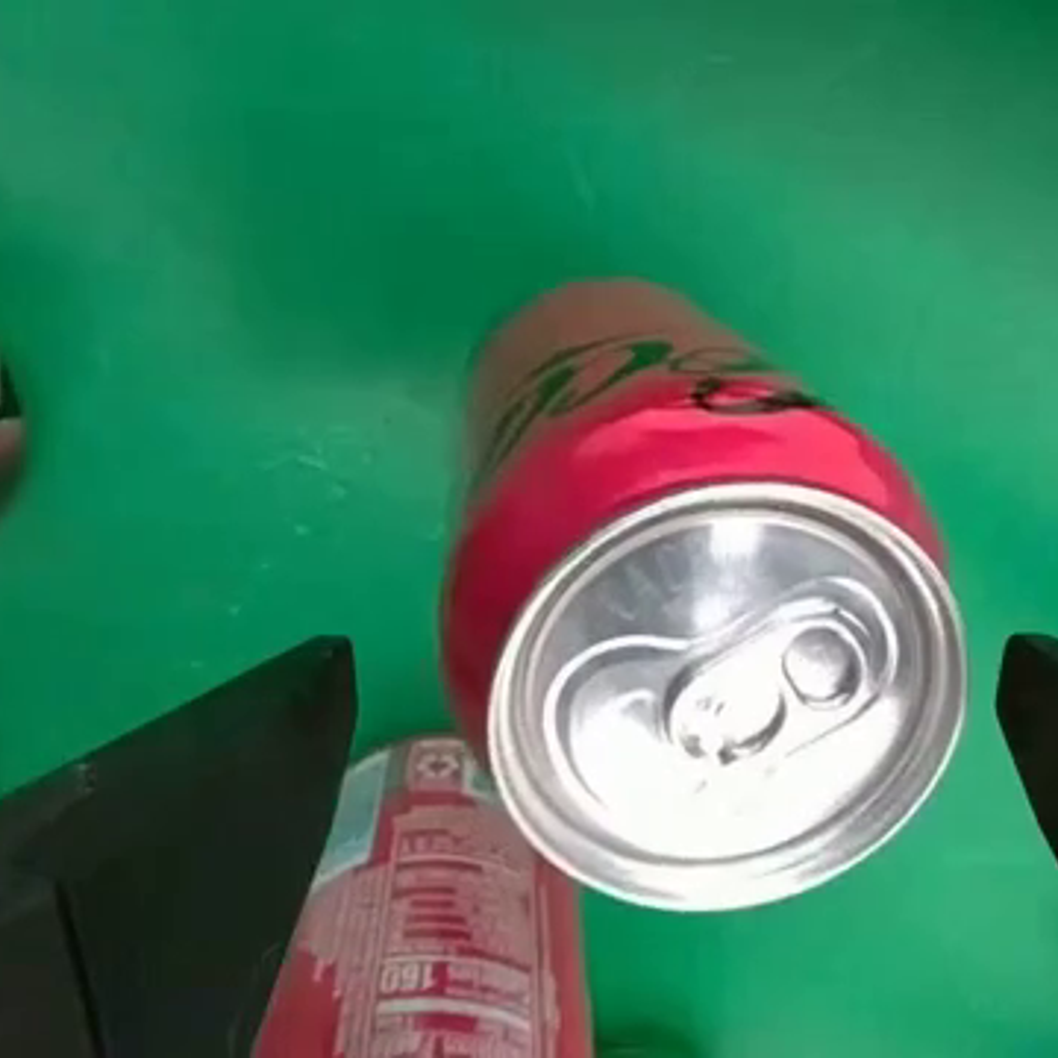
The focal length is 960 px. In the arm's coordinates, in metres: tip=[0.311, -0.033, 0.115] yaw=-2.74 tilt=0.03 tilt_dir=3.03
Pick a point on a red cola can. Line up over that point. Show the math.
Red cola can: pixel (724, 692)
Going straight down, the gripper lands at: (701, 686)
Offset right in the image: about 0.002 m
Offset up in the image: about 0.001 m
Image right, in the arm's axes = (cos(yaw), sin(yaw)) = (cos(-2.74), sin(-2.74)) = (-0.920, -0.391)
Image up, in the arm's axes = (-sin(yaw), cos(yaw)) = (0.391, -0.920)
Move = offset right * image right + offset up * image up = 0.002 * (-0.920, -0.391) + 0.001 * (0.391, -0.920) = (-0.001, -0.002) m
Goal = tip + move = (0.311, -0.033) + (-0.001, -0.002) = (0.310, -0.035) m
Length of the move = sqrt((-0.001)^2 + (-0.002)^2) = 0.002 m
Lined up already (within 0.02 m)? 0.002 < 0.02, so yes
